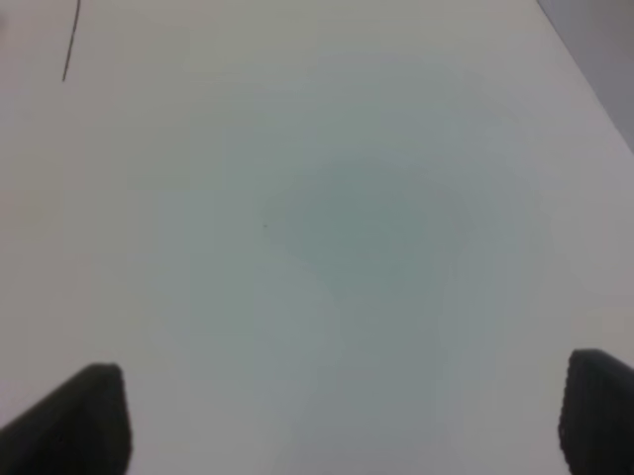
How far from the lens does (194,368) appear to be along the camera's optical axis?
0.399 meters

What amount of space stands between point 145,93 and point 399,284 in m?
0.308

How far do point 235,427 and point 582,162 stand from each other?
370mm

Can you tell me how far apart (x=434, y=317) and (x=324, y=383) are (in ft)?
0.308

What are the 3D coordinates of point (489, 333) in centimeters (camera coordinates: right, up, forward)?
(11.9, -6.7, 42.2)

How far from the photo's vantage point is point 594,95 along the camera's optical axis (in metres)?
0.589

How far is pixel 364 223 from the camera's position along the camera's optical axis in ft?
1.577

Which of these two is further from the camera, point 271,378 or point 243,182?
point 243,182

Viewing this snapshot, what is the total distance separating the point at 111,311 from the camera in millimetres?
423

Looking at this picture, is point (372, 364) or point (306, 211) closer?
point (372, 364)

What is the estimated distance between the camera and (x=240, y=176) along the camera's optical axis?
50.8 centimetres

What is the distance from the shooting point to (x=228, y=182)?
1.652 feet

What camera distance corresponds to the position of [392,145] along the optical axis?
0.537 meters

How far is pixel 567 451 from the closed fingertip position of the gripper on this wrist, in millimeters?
48

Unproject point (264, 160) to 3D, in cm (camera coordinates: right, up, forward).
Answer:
(-4.8, 6.7, 52.1)

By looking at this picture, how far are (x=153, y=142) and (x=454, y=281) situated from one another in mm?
283

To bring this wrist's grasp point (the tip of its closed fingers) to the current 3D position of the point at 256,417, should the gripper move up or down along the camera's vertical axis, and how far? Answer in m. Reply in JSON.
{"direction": "down", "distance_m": 0.082}

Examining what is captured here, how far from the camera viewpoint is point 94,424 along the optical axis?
10.2 cm

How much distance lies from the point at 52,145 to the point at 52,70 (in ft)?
0.354

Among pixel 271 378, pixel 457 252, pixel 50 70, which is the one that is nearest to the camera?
pixel 271 378

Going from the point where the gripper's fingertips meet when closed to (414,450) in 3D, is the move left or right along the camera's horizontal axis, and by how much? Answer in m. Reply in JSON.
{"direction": "right", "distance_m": 0.056}

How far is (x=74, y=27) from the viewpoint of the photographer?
0.632 metres

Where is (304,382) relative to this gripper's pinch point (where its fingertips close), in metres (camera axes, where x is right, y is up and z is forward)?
(-0.012, -0.064, 0.275)

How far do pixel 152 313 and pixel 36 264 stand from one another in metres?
0.099

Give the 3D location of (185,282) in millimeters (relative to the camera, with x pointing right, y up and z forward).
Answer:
(-97, -32, 440)

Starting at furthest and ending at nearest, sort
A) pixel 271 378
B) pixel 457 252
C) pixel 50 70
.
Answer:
pixel 50 70 > pixel 457 252 > pixel 271 378
